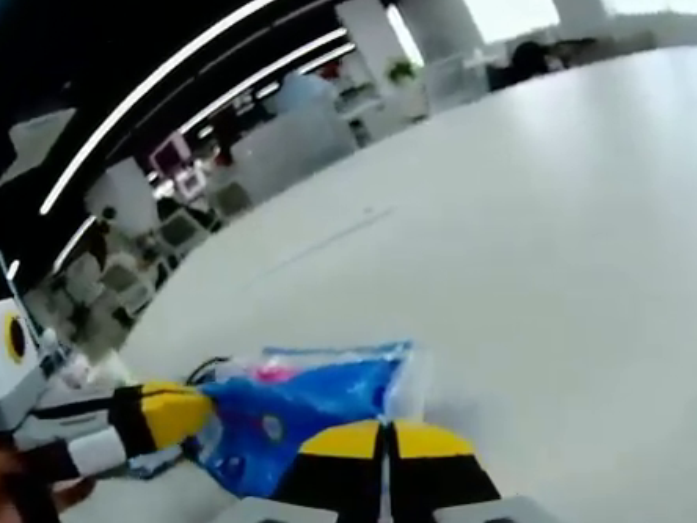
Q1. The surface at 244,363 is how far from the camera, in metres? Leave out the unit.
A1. 0.197

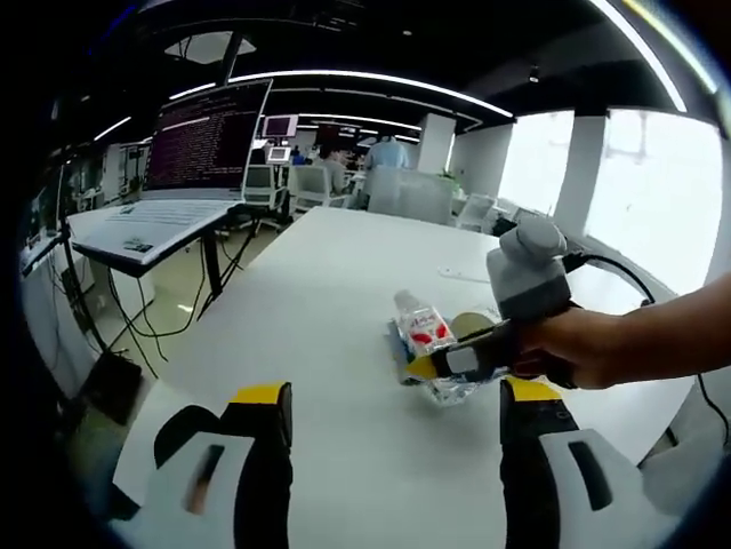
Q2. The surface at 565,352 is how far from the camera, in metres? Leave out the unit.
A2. 0.141

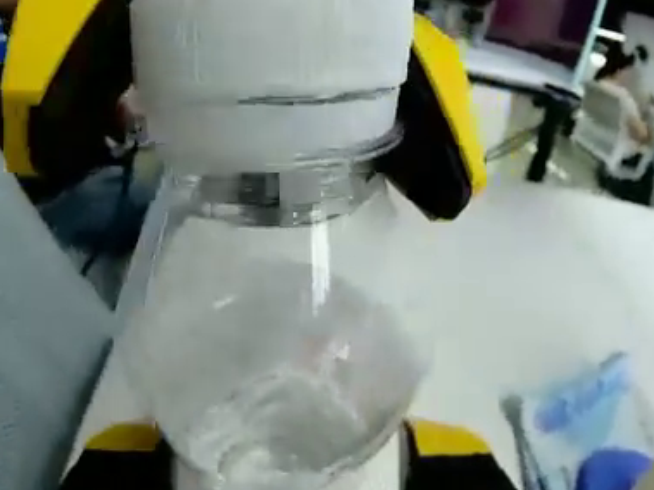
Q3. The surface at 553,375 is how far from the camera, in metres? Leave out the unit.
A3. 0.199

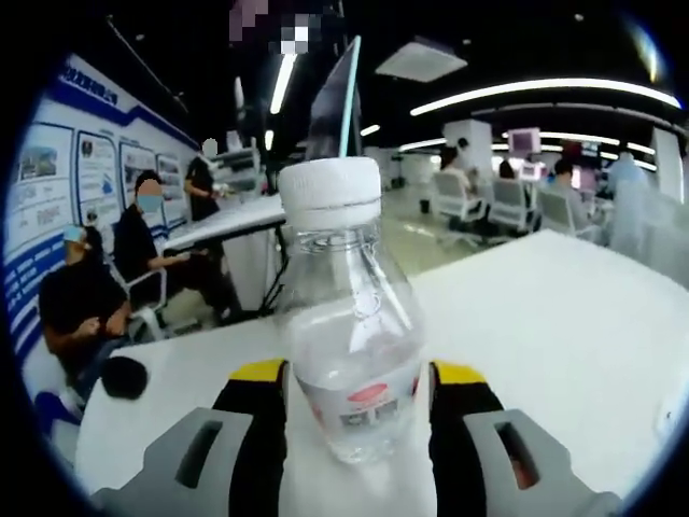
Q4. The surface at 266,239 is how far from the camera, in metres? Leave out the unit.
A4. 1.454

